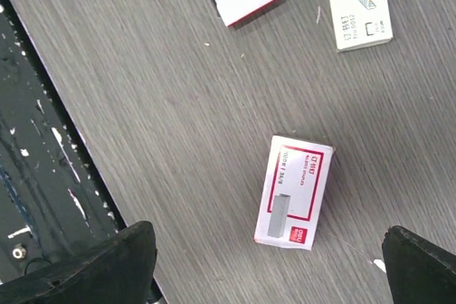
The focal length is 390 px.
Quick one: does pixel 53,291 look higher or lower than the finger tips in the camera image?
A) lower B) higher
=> A
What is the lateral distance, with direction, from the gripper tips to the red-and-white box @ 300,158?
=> 0.018 m right
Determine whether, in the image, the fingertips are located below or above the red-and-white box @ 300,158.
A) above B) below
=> B
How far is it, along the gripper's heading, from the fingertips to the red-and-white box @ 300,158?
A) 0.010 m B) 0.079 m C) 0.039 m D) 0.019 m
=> B
